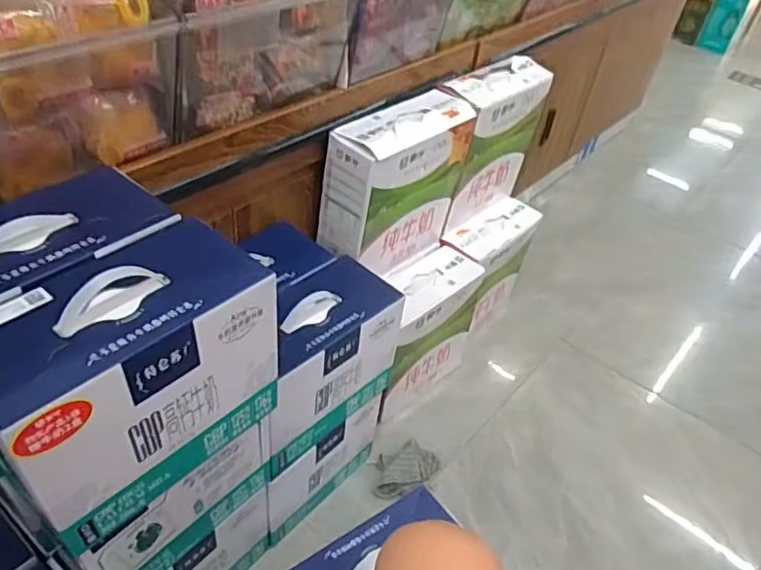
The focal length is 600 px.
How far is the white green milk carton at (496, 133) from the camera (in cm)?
119.3
